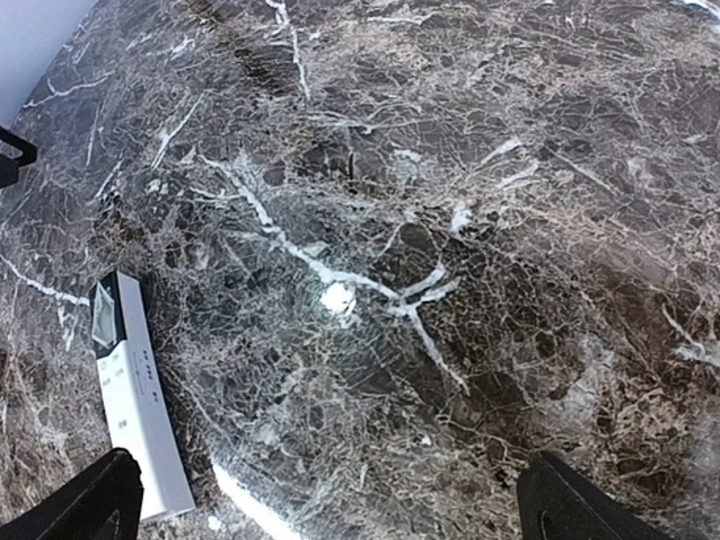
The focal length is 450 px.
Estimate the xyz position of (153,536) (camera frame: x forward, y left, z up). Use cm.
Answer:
(20.7, 11.5, -15.4)

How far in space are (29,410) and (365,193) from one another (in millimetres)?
317

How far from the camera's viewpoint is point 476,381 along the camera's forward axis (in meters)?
0.178

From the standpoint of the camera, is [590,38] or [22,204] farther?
[22,204]

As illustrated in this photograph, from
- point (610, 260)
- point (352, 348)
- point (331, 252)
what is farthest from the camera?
point (331, 252)

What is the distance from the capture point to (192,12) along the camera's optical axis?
38.5 cm

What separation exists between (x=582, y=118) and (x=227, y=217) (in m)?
0.205

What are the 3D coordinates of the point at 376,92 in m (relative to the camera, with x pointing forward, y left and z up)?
(0.249, -0.010, 0.103)

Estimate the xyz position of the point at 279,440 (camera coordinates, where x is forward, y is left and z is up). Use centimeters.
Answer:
(20.1, 3.7, -8.1)

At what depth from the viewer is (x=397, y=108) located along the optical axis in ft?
0.786

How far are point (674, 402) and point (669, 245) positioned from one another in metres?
0.066

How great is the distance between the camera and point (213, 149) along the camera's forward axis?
11.37 inches

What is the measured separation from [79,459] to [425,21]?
371 millimetres

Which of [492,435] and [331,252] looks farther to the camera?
[331,252]

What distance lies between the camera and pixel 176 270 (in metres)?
0.264

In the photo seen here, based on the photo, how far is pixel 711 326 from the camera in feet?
0.476

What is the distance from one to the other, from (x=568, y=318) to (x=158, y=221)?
258mm

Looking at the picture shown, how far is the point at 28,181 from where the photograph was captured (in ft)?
1.371

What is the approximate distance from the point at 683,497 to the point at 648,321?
73mm

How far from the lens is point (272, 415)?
8.14 inches

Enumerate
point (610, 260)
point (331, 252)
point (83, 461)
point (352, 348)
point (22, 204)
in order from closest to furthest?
1. point (610, 260)
2. point (352, 348)
3. point (331, 252)
4. point (83, 461)
5. point (22, 204)

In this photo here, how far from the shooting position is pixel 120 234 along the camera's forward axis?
0.301 m

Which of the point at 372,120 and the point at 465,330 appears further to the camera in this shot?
the point at 372,120
